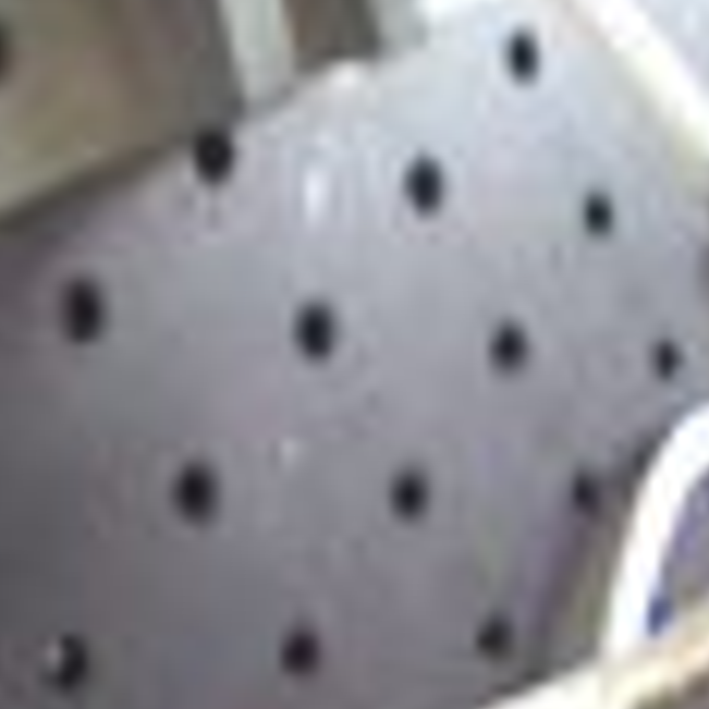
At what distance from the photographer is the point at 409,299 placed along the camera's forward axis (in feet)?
0.645

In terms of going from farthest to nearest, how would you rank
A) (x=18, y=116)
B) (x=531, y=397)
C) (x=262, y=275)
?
(x=531, y=397), (x=262, y=275), (x=18, y=116)

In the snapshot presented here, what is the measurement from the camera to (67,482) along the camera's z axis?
170 millimetres

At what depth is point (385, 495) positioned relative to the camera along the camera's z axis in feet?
0.643

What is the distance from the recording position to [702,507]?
232mm

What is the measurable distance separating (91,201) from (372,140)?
1.78 inches

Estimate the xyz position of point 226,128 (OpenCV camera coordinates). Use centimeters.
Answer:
(-1.8, -2.4, 18.2)

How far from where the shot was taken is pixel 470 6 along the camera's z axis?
19.9 cm

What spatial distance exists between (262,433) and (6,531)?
39mm

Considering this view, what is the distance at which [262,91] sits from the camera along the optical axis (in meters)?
0.149

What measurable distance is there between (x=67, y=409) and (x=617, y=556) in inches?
3.96

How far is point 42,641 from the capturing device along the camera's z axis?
16.9 cm

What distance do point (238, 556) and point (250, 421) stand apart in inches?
0.57

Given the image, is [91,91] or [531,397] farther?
[531,397]

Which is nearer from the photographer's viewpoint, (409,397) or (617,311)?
(409,397)

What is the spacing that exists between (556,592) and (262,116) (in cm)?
8.0

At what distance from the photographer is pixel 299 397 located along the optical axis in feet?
0.615

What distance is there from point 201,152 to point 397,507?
5.5 centimetres

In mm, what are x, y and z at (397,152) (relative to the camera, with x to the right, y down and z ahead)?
(6, -23, 195)

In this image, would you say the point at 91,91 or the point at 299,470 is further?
the point at 299,470

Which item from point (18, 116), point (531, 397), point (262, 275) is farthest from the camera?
point (531, 397)

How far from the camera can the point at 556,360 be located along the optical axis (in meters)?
0.213

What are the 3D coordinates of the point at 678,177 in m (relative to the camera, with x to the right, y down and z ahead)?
(0.058, -0.024, 0.226)
